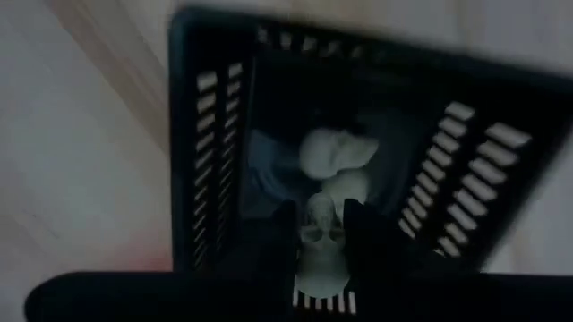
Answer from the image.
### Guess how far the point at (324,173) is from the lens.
12.8cm

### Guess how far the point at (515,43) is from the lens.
12.2cm

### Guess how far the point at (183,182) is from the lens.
9.0cm

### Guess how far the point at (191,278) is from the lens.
3.6cm

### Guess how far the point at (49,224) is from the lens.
17.6cm

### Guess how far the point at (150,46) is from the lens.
12.8cm

